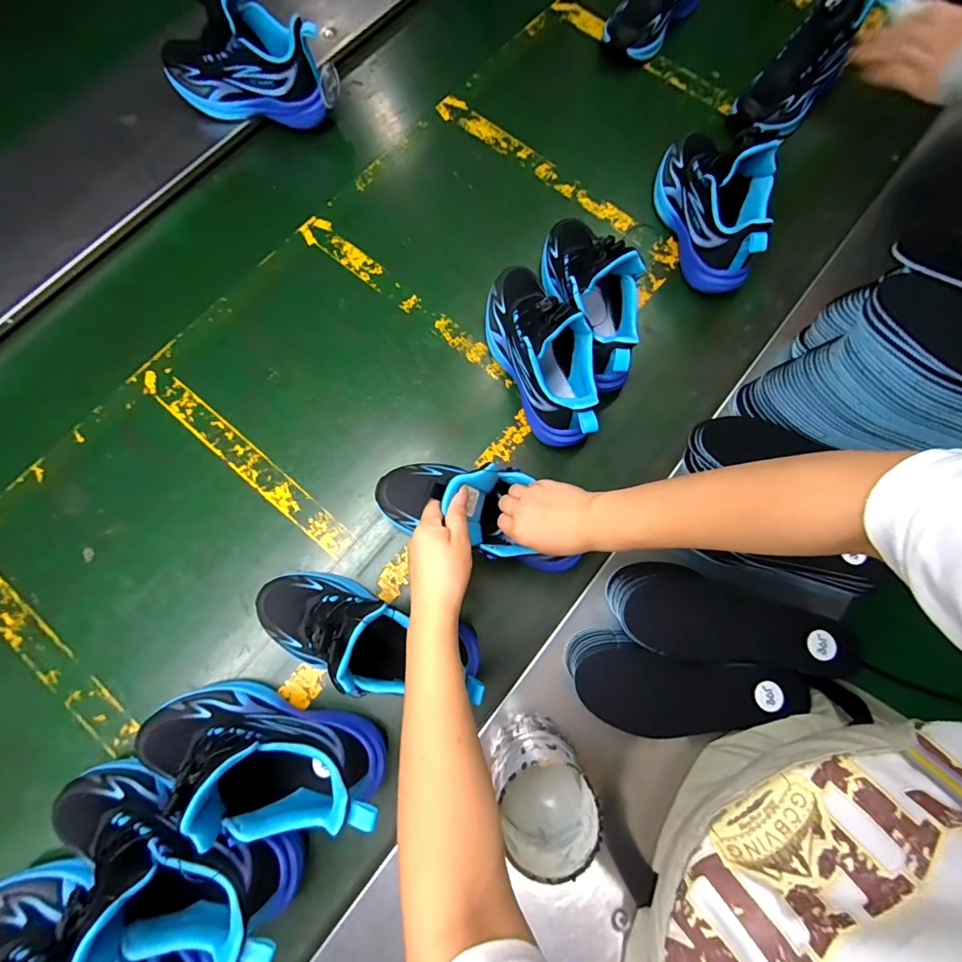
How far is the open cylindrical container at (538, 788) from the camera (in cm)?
38.4
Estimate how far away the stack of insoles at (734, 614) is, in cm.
44.4
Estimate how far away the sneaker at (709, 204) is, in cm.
54.9
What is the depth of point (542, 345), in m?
0.47
